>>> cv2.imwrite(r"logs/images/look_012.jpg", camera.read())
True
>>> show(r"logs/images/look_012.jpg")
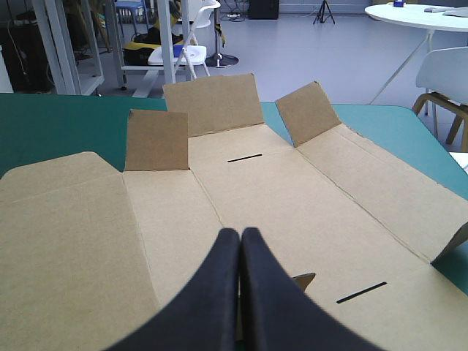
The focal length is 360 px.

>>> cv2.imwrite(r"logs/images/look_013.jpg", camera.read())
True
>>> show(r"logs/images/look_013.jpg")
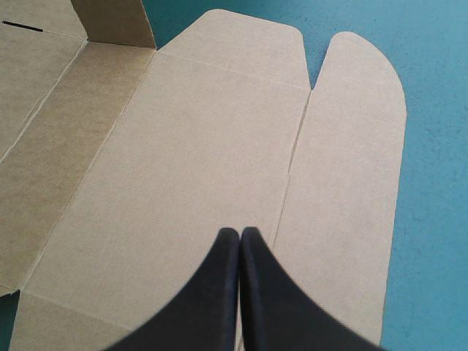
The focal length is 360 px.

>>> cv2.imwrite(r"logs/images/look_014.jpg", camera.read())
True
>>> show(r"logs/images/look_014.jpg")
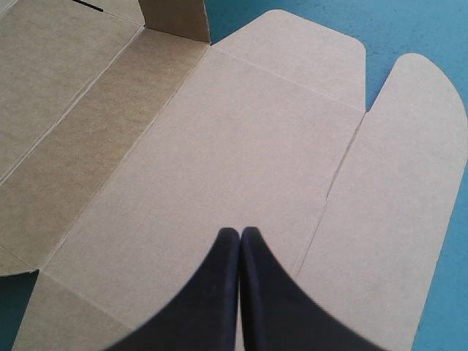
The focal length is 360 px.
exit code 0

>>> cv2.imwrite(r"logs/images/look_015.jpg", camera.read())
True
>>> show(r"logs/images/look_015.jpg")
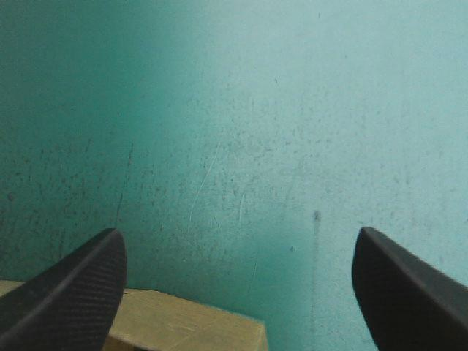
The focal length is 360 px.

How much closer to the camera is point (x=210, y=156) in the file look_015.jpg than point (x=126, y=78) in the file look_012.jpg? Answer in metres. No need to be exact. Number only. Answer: 2.6
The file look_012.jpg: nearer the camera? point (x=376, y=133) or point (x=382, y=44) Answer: point (x=376, y=133)
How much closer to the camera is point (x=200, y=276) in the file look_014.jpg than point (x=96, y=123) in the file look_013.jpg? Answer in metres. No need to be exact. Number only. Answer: 0.3
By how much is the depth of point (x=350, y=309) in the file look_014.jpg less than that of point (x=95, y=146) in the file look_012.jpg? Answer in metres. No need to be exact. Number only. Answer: 0.3
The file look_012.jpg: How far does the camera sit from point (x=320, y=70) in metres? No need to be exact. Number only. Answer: 3.2
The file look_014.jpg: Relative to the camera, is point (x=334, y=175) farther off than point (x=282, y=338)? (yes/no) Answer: Yes
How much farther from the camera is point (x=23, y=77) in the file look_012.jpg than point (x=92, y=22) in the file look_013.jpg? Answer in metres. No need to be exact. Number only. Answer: 1.8
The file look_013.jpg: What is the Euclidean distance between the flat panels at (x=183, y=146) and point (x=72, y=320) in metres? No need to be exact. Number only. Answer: 0.2
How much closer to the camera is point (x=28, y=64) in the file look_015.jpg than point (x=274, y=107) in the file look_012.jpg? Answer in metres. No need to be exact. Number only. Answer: 0.4
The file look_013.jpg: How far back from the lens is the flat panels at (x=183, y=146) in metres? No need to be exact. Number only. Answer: 0.4
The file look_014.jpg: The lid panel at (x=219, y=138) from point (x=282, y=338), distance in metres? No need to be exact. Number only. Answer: 0.3
